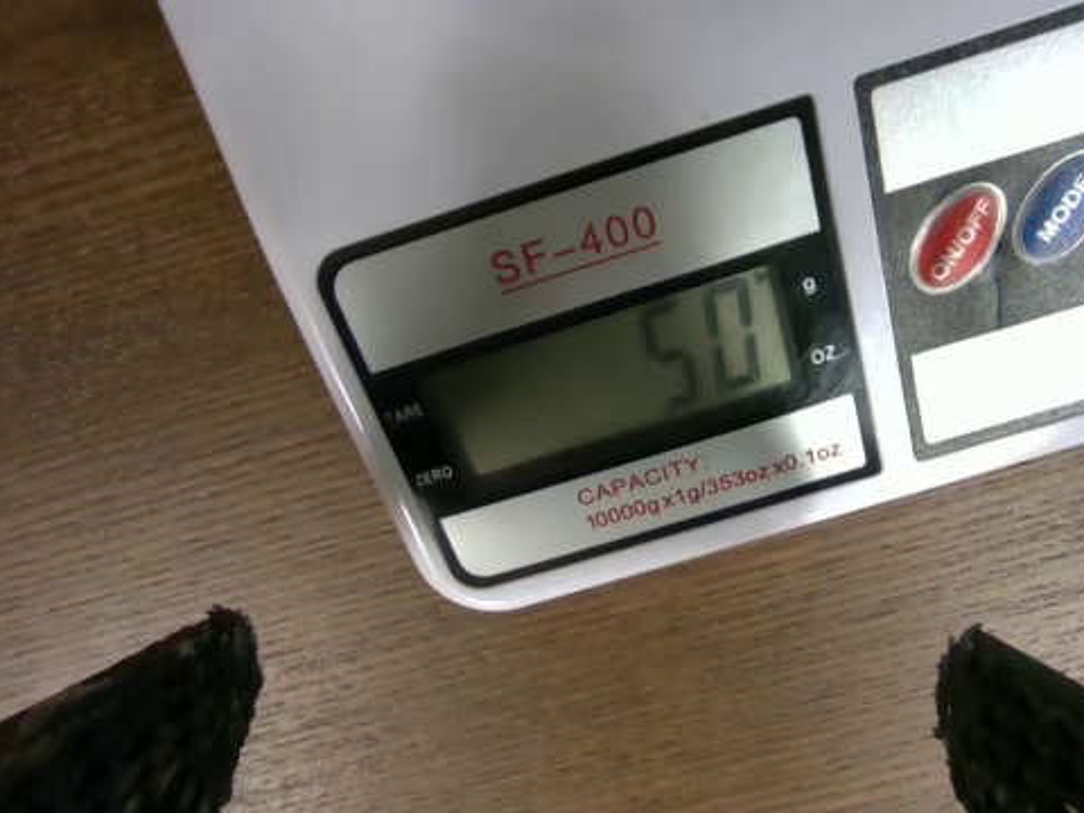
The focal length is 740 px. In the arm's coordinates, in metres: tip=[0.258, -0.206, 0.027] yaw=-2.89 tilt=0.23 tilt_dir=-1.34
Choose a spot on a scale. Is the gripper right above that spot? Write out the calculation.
Scale: at (737, 263)
Going straight down, the gripper lands at: (604, 588)
Error right in the image ≈ 0.017 m
Error up in the image ≈ 0.051 m
Image right, in the arm's axes = (cos(yaw), sin(yaw)) = (cos(-2.89), sin(-2.89)) = (-0.969, -0.249)
Image up, in the arm's axes = (-sin(yaw), cos(yaw)) = (0.249, -0.969)
Move = error right * image right + error up * image up = 0.017 * (-0.969, -0.249) + 0.051 * (0.249, -0.969) = (-0.004, -0.054) m
New position = tip + move = (0.258, -0.206) + (-0.004, -0.054) = (0.254, -0.260) m
Distance to move = sqrt((-0.004)^2 + (-0.054)^2) = 0.054 m
Lined up (within 0.02 m)? 0.054 >= 0.02, so no
